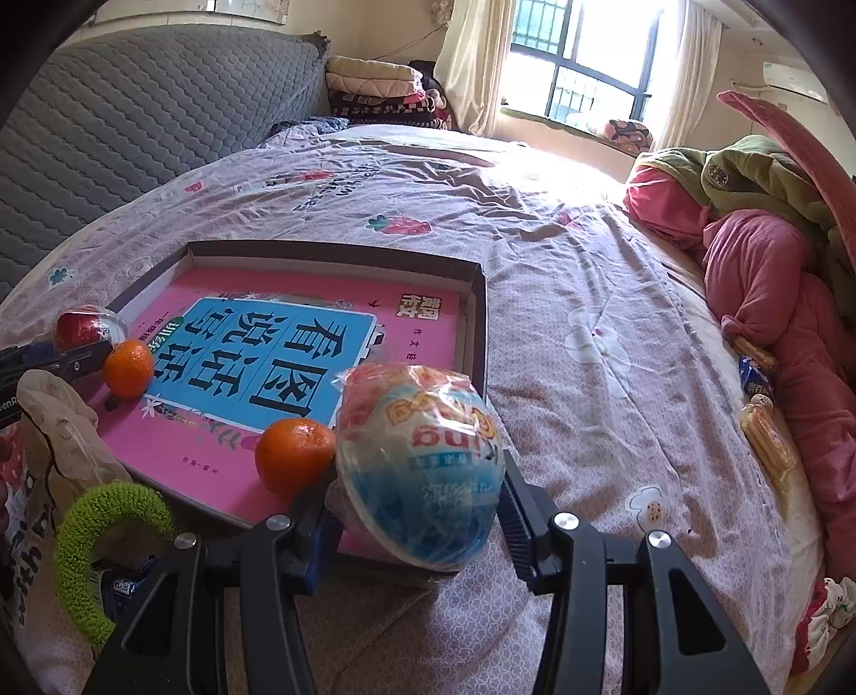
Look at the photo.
**How wide should I open the fingers to get around the snack at (420, 466)? Report lengths in mm.**
47 millimetres.

**distance camera the snack at (420, 466)
Report lengths in mm.**
79 millimetres.

